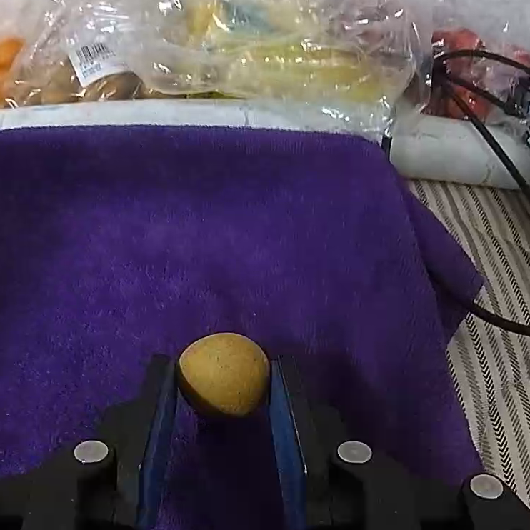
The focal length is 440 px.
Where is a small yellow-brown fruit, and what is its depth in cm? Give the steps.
Location: (223, 374)
Edges: (223, 333), (223, 416)
Span in pixels = 416 - 333 = 83 px
Physical span ≈ 2.2 cm
Distance from the camera = focal length × physical span / span in pixels = 440 × 2.2 / 83 = 11.7 cm
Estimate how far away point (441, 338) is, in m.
0.112
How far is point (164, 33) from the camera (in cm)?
20.1
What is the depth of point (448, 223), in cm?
19.1
